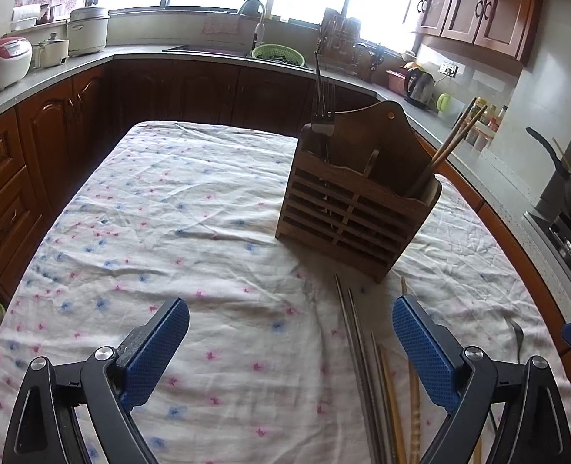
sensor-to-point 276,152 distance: 478 mm
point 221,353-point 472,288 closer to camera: point 221,353
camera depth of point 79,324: 177 mm
